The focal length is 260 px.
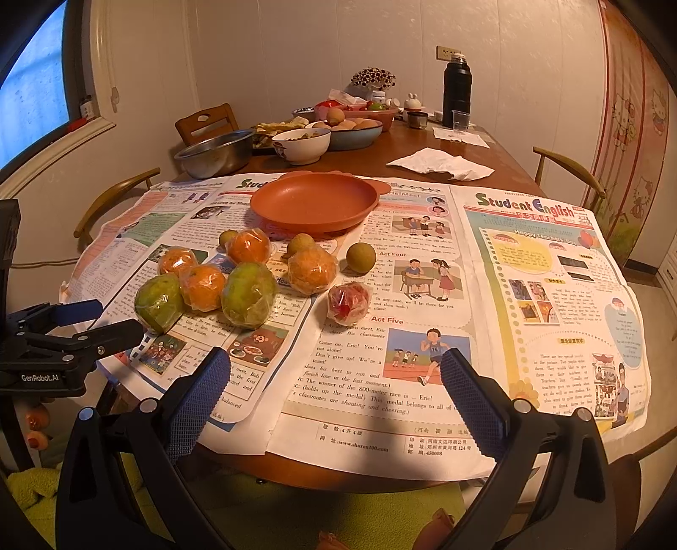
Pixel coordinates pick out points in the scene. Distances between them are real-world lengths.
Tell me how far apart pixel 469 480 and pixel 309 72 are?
4.691 feet

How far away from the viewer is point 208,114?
1.03 metres

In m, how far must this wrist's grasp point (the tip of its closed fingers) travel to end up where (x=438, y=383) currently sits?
0.07

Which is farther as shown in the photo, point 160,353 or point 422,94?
point 422,94

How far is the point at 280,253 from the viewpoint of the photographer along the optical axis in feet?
0.84

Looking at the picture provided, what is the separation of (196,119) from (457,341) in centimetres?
138.0

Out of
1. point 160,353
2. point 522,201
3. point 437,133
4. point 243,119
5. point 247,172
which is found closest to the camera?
point 160,353

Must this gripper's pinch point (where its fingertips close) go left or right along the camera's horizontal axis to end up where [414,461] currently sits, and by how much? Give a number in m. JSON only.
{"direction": "right", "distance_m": 0.042}

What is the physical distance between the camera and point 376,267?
232 mm

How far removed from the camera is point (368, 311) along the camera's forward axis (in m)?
0.20

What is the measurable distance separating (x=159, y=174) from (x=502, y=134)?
5.549 feet

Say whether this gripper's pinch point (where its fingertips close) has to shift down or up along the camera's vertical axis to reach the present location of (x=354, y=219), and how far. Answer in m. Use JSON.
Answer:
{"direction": "up", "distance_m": 0.095}

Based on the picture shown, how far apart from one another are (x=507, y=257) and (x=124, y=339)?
33.6 centimetres

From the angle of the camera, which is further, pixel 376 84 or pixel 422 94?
pixel 422 94

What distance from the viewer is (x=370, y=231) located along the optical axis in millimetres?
273

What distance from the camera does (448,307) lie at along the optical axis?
191 mm

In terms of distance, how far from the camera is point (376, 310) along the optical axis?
0.20m

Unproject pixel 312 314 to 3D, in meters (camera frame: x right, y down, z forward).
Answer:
(-0.017, 0.027, 0.196)

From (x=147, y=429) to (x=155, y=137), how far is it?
1415 millimetres

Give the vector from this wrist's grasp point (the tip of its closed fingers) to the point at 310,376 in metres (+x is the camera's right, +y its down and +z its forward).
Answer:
(-0.017, 0.026, 0.028)

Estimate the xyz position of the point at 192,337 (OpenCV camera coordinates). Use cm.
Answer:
(-11.5, 4.7, 18.3)

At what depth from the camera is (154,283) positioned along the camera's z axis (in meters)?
0.18

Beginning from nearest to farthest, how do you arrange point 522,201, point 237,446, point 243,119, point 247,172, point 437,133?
point 237,446 → point 522,201 → point 247,172 → point 437,133 → point 243,119

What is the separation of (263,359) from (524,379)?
0.18m

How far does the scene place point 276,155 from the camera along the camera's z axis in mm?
537

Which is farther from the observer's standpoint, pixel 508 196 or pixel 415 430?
pixel 508 196

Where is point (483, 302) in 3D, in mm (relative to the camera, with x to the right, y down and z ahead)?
(124, 19, 191)
